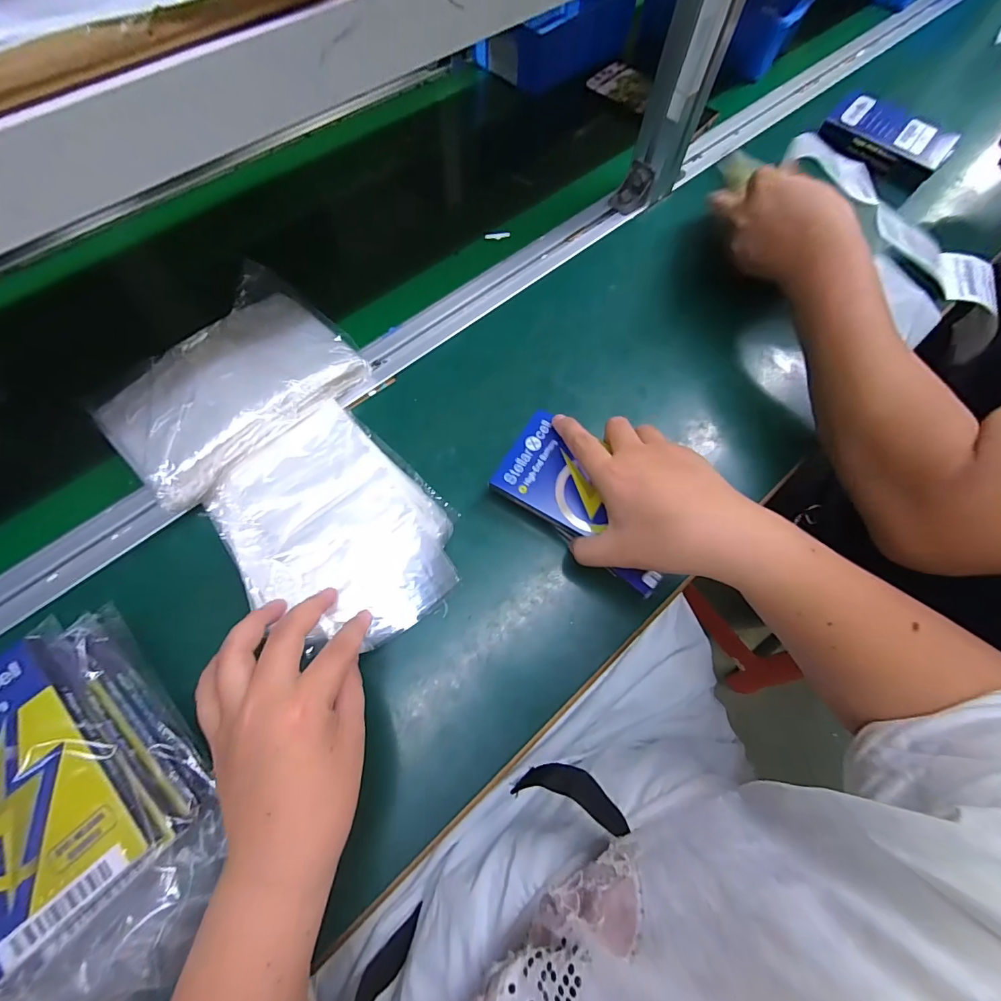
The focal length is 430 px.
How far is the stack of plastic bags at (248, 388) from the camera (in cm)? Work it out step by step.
Edge pixels: (141, 482), (318, 315)
Physical size ≈ 19.8 cm
Size in pixels = √((318 - 141)² + (482 - 315)²) = 243 px
Depth = focal length · physical size / size in pixels = 430 · 19.8 / 243 = 35.0 cm
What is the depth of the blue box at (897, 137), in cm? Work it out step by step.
Edge pixels: (831, 111), (940, 166)
Physical size ≈ 14.6 cm
Size in pixels = √((940 - 831)² + (166 - 111)²) = 122 px
Depth = focal length · physical size / size in pixels = 430 · 14.6 / 122 = 51.5 cm
